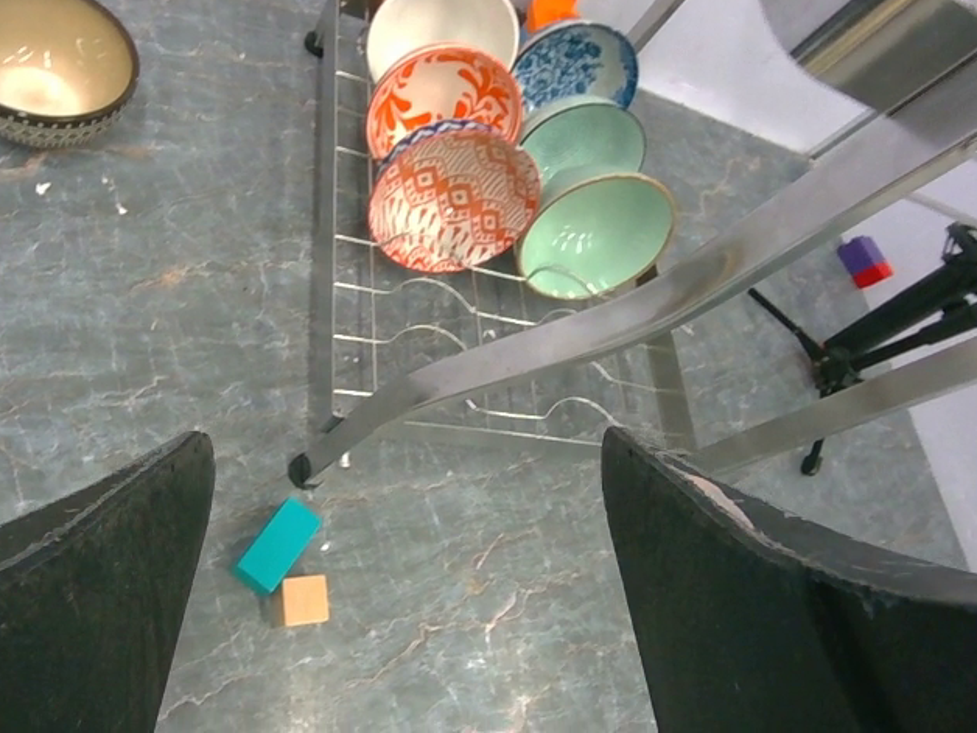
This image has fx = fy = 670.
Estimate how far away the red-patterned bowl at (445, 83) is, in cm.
48.1
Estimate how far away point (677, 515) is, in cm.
10.4
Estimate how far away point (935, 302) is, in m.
0.643
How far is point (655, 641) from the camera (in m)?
0.115
